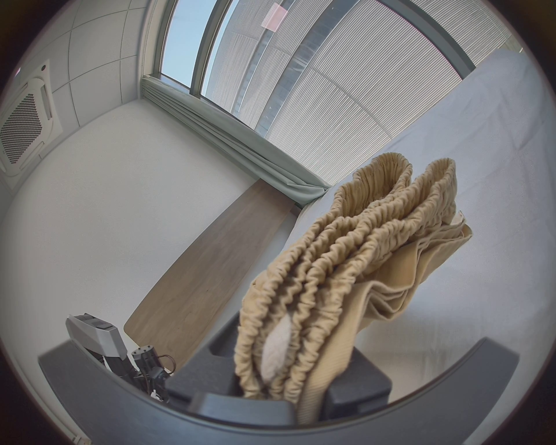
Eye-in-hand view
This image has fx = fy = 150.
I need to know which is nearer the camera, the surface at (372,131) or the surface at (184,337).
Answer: surface at (184,337)
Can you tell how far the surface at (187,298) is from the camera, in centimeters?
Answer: 70.6
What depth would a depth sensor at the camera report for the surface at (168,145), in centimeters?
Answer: 109.1
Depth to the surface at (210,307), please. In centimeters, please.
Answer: 73.5
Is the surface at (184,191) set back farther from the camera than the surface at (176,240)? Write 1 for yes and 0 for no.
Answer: 1
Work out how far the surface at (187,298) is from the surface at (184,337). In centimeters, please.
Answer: 21.7
